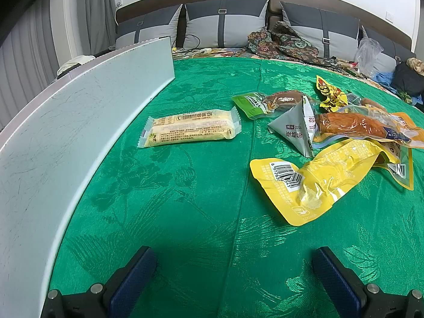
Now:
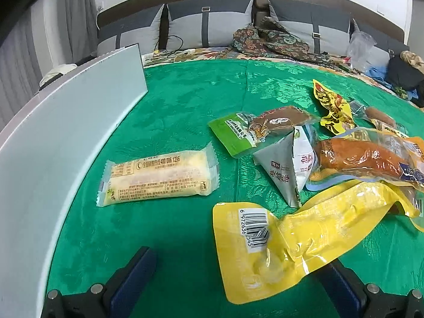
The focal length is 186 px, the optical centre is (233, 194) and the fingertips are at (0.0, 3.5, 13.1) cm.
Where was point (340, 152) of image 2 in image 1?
[335, 121]
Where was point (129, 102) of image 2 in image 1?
[161, 83]
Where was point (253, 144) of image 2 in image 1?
[265, 112]
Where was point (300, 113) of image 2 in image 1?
[302, 95]
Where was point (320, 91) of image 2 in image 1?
[322, 84]
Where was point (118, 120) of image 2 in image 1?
[151, 95]
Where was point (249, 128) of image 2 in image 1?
[263, 102]
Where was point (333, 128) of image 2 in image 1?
[330, 109]
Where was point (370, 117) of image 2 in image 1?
[364, 104]
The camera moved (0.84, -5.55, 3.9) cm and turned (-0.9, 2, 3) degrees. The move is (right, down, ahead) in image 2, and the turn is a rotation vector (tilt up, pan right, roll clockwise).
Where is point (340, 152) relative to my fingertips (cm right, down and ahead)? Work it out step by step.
Same point in image 1: (335, 121)
Lens distortion: too large to triangulate
Depth ≈ 14.0 cm
Right of the camera ≈ 9.4 cm
Down from the camera ≈ -3.7 cm
Offset = (right, down, depth) − fingertips = (9.4, -3.7, 14.0) − (0.0, 3.5, 13.1) = (9.4, -7.2, 0.9) cm
Between the fingers? no
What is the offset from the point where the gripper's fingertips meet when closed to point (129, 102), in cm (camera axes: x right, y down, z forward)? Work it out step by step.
Same point in image 1: (161, 83)
Lens distortion: too large to triangulate
Depth ≈ 22.4 cm
Right of the camera ≈ -15.7 cm
Down from the camera ≈ -13.9 cm
Offset = (right, down, depth) − fingertips = (-15.7, -13.9, 22.4) − (0.0, 3.5, 13.1) = (-15.7, -17.4, 9.3) cm
Between the fingers? no
